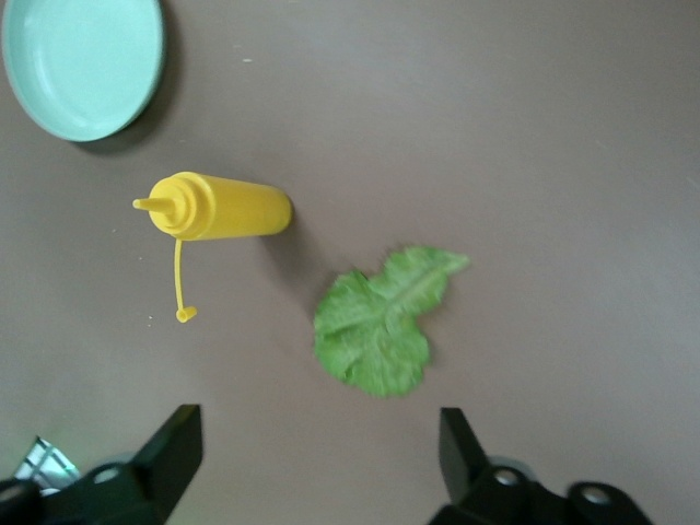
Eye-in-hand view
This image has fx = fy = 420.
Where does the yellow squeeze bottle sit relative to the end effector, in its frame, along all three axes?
93mm left, 83mm up, 126mm forward
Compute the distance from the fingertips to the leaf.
235mm
